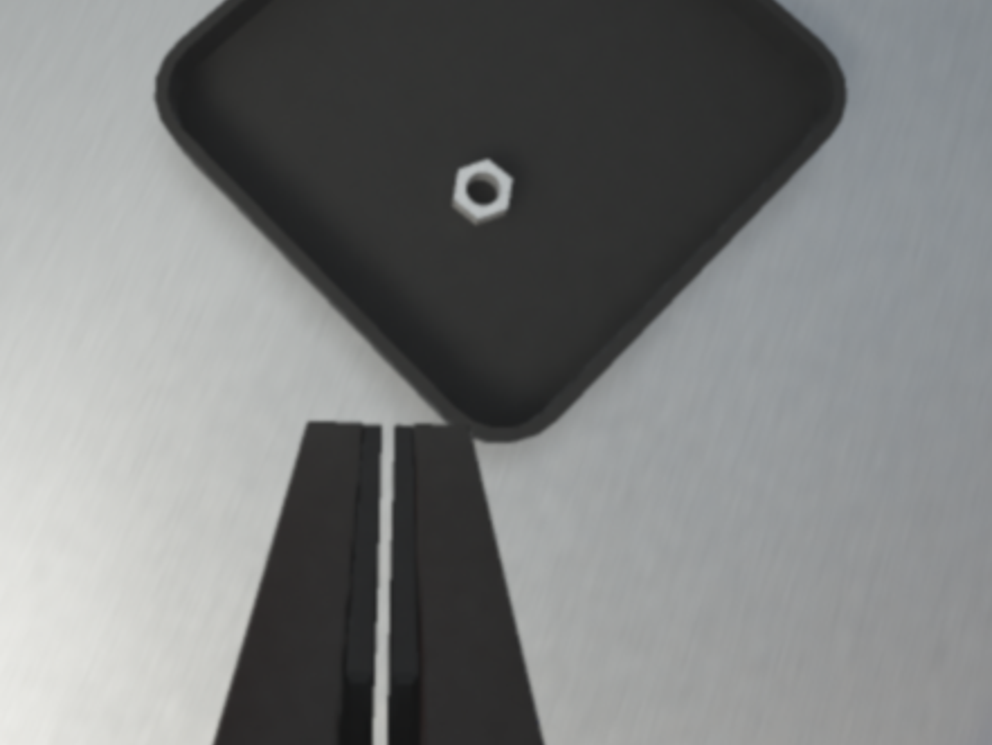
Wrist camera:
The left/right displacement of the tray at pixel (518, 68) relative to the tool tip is 0.039m to the right.
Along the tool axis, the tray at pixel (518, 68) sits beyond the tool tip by 0.229m.
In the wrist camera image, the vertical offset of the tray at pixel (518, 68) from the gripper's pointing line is 0.017m up.
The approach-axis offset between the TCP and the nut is 0.206m.
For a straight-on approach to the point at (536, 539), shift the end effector 0.040m to the right and 0.110m down.
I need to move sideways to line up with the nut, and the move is 0.029m to the right.
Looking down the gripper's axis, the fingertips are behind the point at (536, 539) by 0.163m.
